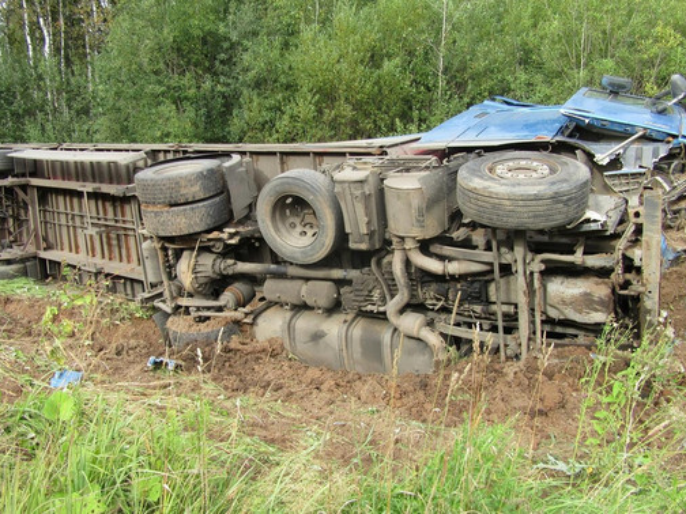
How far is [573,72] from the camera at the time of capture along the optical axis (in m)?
10.3

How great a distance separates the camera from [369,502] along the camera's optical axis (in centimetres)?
258

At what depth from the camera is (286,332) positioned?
5920 millimetres

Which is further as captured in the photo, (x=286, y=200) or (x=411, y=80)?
(x=411, y=80)

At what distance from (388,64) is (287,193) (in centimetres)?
762

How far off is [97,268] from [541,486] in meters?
6.74

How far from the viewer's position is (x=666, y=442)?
11.4 ft

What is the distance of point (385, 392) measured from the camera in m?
4.83

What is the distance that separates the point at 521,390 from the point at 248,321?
2.81 metres

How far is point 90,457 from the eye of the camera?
267 centimetres

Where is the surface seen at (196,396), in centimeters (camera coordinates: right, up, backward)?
(-91, -87, -395)

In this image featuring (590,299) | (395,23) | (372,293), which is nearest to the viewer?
(590,299)

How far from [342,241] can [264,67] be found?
986 centimetres

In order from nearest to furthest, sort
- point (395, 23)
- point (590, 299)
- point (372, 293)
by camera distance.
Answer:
1. point (590, 299)
2. point (372, 293)
3. point (395, 23)

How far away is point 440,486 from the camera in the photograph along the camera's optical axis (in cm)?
257

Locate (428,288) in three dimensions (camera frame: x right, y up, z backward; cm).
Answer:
(69, -26, -524)

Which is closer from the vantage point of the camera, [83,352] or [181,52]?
[83,352]

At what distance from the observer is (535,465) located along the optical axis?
306 centimetres

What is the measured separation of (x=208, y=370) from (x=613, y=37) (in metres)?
8.48

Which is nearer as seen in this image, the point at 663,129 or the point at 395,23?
the point at 663,129

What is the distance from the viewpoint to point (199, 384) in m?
4.68

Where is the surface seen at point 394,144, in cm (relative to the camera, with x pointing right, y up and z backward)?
(48, 106, -608)

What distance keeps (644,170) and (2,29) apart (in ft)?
74.9
